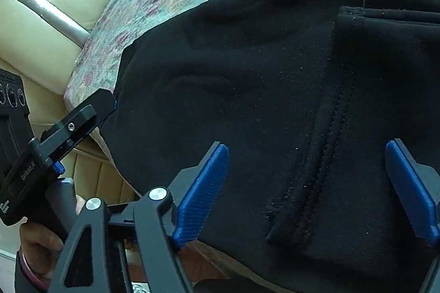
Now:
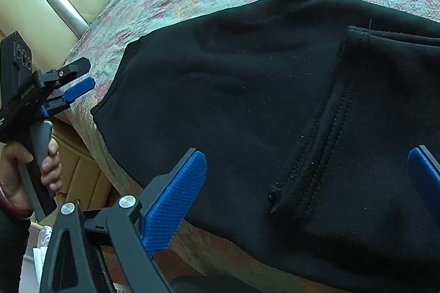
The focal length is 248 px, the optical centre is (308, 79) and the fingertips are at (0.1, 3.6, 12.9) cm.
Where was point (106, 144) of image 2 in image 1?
[113, 159]
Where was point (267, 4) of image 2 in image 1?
out of view
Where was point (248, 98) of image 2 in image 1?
[239, 100]
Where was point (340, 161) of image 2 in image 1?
[338, 174]
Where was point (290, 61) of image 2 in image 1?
[280, 53]
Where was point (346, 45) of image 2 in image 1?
[336, 32]
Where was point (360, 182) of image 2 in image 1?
[364, 199]
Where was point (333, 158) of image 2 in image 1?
[331, 171]
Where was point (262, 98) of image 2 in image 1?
[254, 100]
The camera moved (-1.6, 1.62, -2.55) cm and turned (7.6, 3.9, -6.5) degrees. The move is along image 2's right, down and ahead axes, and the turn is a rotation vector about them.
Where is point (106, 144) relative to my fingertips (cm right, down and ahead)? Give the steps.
Match in image 1: (113, 159)
Lens distortion: too large to triangulate
Depth by eye ≈ 21.3 cm
Right of the camera ≈ -24.0 cm
Down from the camera ≈ 7.8 cm
Offset = (right, down, depth) - fingertips = (-24.0, 7.8, 21.3) - (0.1, 3.6, 12.9) = (-24.1, 4.2, 8.4) cm
Between the fingers? no
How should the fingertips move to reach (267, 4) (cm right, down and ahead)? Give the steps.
Match in image 1: out of view, so can't triangulate
Depth by eye ≈ 24.5 cm
Right of the camera ≈ -4.3 cm
Down from the camera ≈ -7.7 cm
Offset = (right, down, depth) - fingertips = (-4.3, -7.7, 24.5) - (0.1, 3.6, 12.9) = (-4.4, -11.3, 11.6) cm
Between the fingers? no
